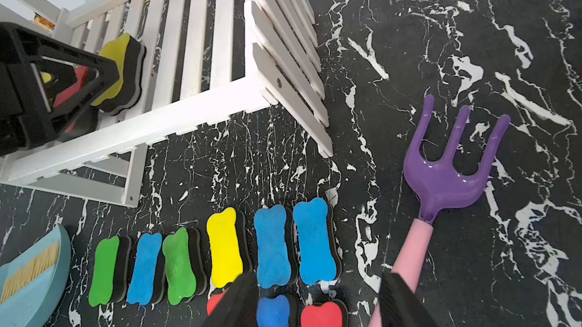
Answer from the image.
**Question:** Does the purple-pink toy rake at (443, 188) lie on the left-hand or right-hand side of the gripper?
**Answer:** right

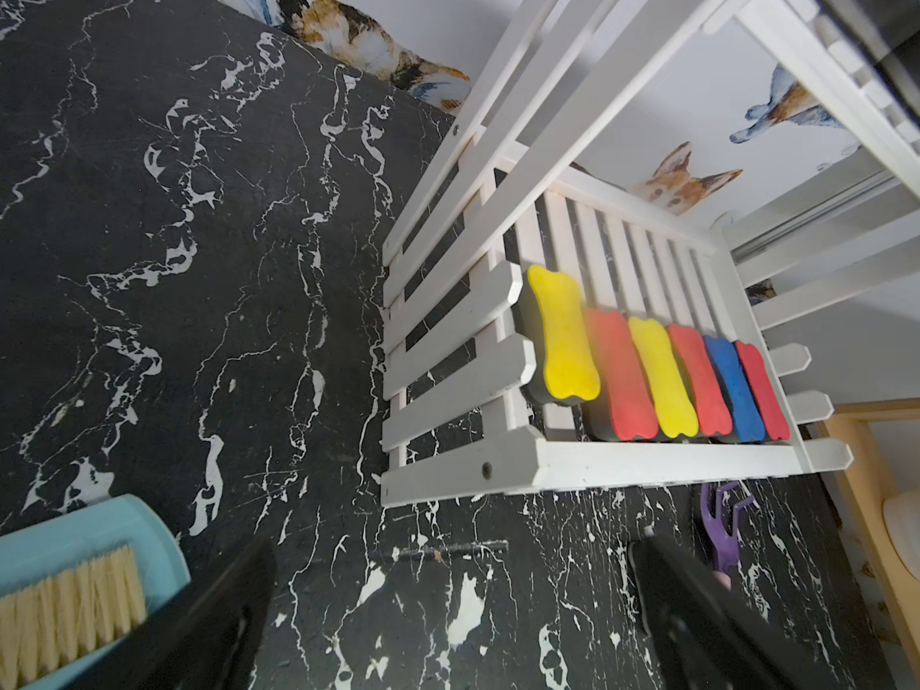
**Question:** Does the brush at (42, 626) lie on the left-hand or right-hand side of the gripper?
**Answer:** left

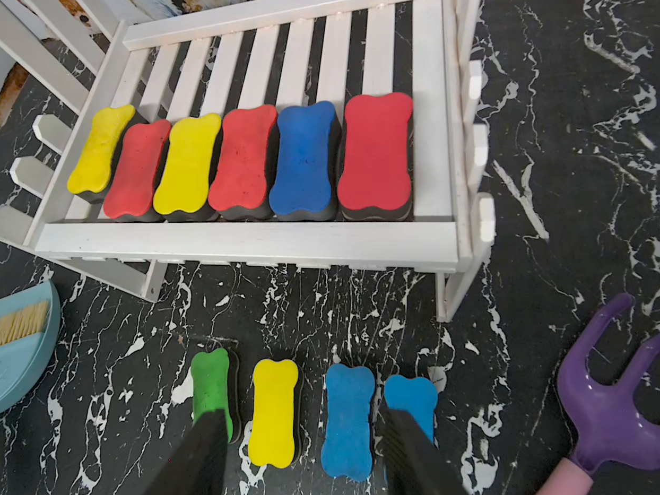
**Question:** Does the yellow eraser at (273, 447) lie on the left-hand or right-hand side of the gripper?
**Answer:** left

